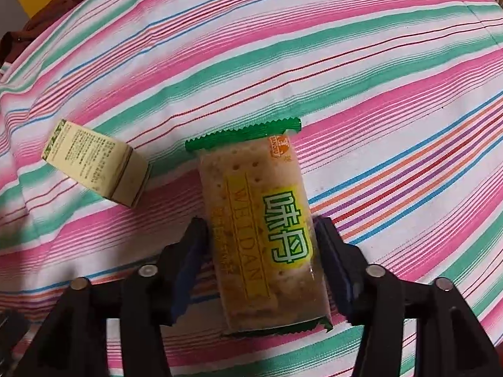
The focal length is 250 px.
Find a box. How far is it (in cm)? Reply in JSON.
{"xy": [97, 170], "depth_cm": 10.7}
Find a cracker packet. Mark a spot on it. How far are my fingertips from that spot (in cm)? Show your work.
Where the fingertips would meet: pixel (262, 224), depth: about 12.9 cm
Cracker packet: pixel (261, 230), depth: about 10.3 cm
Forward = object depth - fingertip depth = 10.3 - 12.9 = -2.6 cm
Right of the fingertips: about 0.0 cm
Down from the fingertips: about -0.5 cm
Total distance = sqrt(forward^2 + right^2 + down^2) = sqrt((-2.6)^2 + 0.0^2 + (-0.5)^2) = 2.6 cm
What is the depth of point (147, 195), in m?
0.13
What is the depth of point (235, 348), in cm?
10.2
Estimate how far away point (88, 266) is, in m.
0.12
